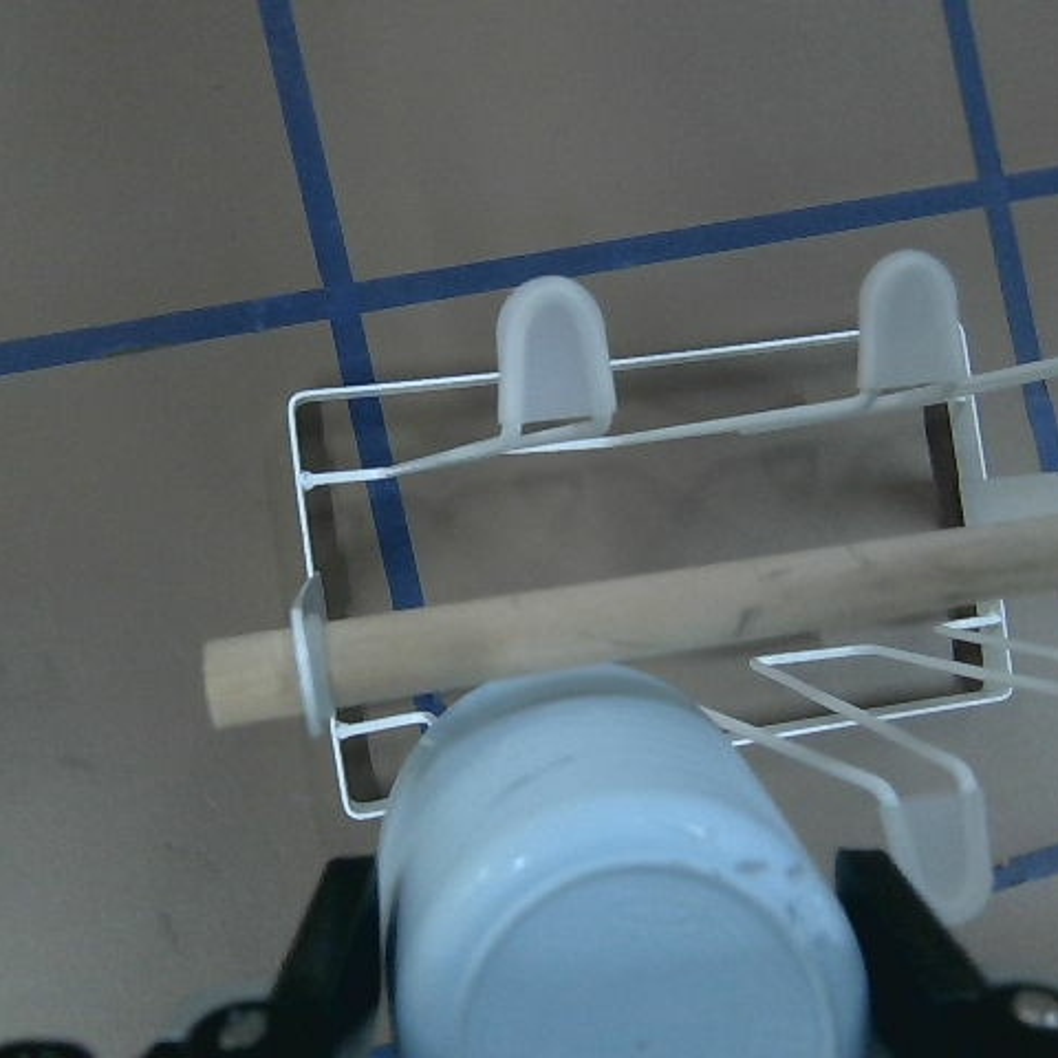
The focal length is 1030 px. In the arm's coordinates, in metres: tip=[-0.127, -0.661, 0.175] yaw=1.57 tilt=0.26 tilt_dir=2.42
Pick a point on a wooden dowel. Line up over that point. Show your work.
Wooden dowel: pixel (702, 607)
Going straight down, the gripper lands at: (604, 898)
Error right in the image ≈ 0.016 m
Error up in the image ≈ 0.045 m
Image right, in the arm's axes = (cos(yaw), sin(yaw)) = (cos(1.57), sin(1.57)) = (0.001, 1.000)
Image up, in the arm's axes = (-sin(yaw), cos(yaw)) = (-1.000, 0.001)
Move = error right · image right + error up · image up = 0.016 · (0.001, 1.000) + 0.045 · (-1.000, 0.001) = (-0.045, 0.016) m
New position = tip + move = (-0.127, -0.661) + (-0.045, 0.016) = (-0.172, -0.645) m
Distance to move = √((-0.045)² + 0.016²) = 0.048 m
Lined up already (within 0.02 m)? 0.048 ≥ 0.02, so no
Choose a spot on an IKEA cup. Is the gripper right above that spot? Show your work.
IKEA cup: pixel (613, 884)
Going straight down, the gripper lands at: (604, 898)
Error right in the image ≈ -0.006 m
Error up in the image ≈ 0.010 m
Image right, in the arm's axes = (cos(yaw), sin(yaw)) = (cos(1.57), sin(1.57)) = (0.001, 1.000)
Image up, in the arm's axes = (-sin(yaw), cos(yaw)) = (-1.000, 0.001)
Move = error right · image right + error up · image up = -0.006 · (0.001, 1.000) + 0.010 · (-1.000, 0.001) = (-0.010, -0.006) m
New position = tip + move = (-0.127, -0.661) + (-0.010, -0.006) = (-0.137, -0.667) m
Distance to move = √((-0.010)² + (-0.006)²) = 0.012 m
Lined up (within 0.02 m)? 0.012 < 0.02, so yes
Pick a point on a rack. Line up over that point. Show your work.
Rack: pixel (591, 364)
Going straight down, the gripper lands at: (604, 898)
Error right in the image ≈ 0.003 m
Error up in the image ≈ 0.087 m
Image right, in the arm's axes = (cos(yaw), sin(yaw)) = (cos(1.57), sin(1.57)) = (0.001, 1.000)
Image up, in the arm's axes = (-sin(yaw), cos(yaw)) = (-1.000, 0.001)
Move = error right · image right + error up · image up = 0.003 · (0.001, 1.000) + 0.087 · (-1.000, 0.001) = (-0.087, 0.003) m
New position = tip + move = (-0.127, -0.661) + (-0.087, 0.003) = (-0.214, -0.658) m
Distance to move = √((-0.087)² + 0.003²) = 0.087 m
Lined up already (within 0.02 m)? 0.087 ≥ 0.02, so no
